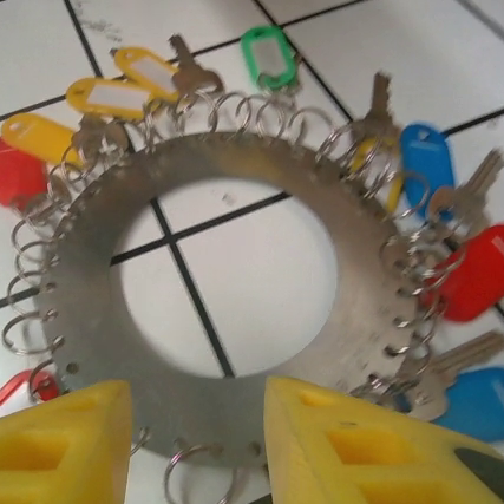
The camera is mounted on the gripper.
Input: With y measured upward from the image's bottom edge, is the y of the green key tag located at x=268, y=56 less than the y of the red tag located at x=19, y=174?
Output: no
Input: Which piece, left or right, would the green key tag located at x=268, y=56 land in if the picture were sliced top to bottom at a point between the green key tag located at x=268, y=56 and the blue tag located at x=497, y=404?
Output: left
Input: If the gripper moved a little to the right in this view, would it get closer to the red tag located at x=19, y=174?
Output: no
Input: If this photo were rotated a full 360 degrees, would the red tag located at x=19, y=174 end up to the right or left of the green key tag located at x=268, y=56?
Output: left
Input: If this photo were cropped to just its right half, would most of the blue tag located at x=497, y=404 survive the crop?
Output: yes
